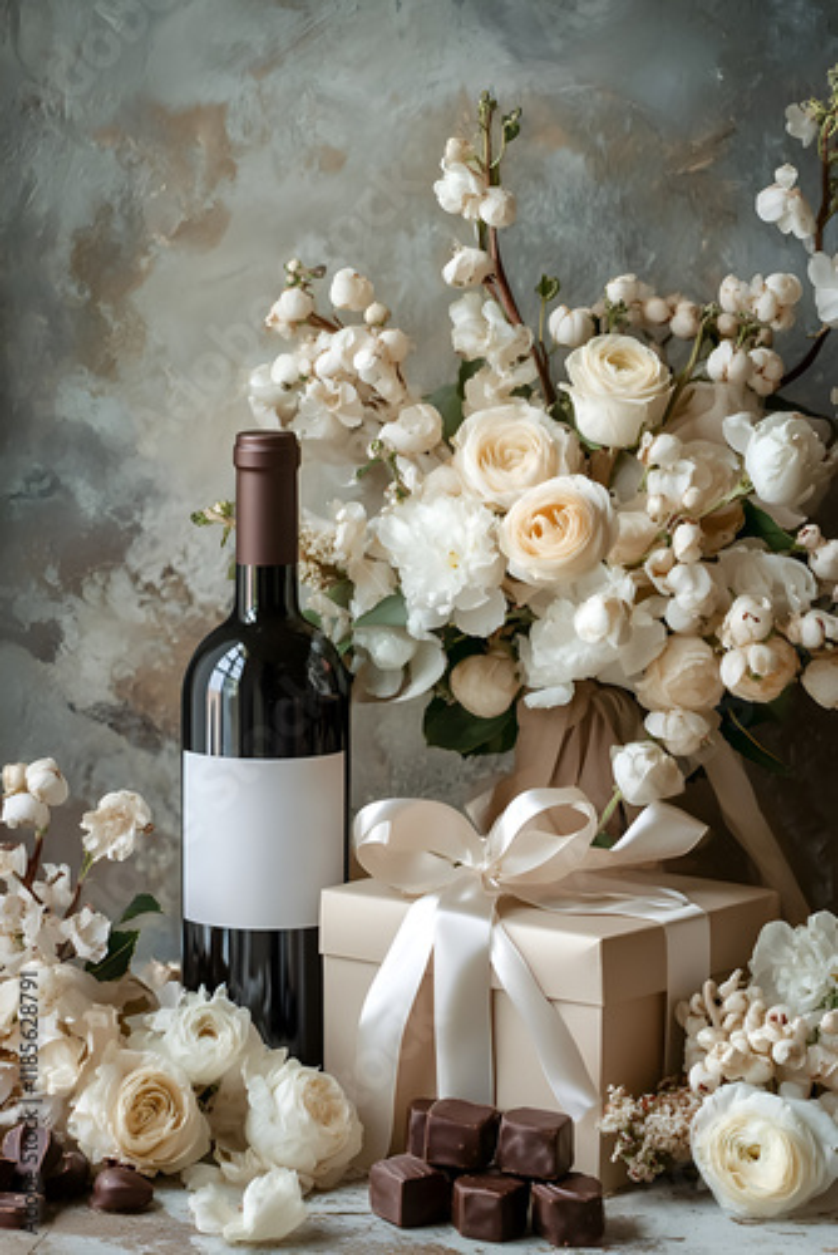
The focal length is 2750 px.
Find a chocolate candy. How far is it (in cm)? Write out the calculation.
Pixel: (410, 1193)
Edges: (370, 1175), (450, 1208)
Size in pixels = √((450 − 370)² + (1208 − 1175)²) = 87 px
Physical size ≈ 3.7 cm
Distance = focal length × physical size / size in pixels = 2750 × 3.7 / 87 = 117.0 cm
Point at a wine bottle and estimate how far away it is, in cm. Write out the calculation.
Pixel: (267, 769)
Edges: (267, 432), (267, 1040)
Size in pixels = 1040 − 432 = 608 px
Physical size ≈ 29.0 cm
Distance = focal length × physical size / size in pixels = 2750 × 29.0 / 608 = 131.2 cm
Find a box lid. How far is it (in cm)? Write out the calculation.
Pixel: (568, 937)
Edges: (322, 932), (753, 937)
Size in pixels = √((753 − 322)² + (937 − 932)²) = 431 px
Physical size ≈ 19.4 cm
Distance = focal length × physical size / size in pixels = 2750 × 19.4 / 431 = 123.8 cm
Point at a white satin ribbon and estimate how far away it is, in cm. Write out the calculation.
Pixel: (482, 939)
Edges: (355, 1075), (663, 804)
Size in pixels = √((663 − 355)² + (1075 − 804)²) = 410 px
Physical size ≈ 19.1 cm
Distance = focal length × physical size / size in pixels = 2750 × 19.1 / 410 = 128.1 cm
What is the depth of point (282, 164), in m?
1.521
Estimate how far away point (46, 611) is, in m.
1.583
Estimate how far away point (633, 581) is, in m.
1.294
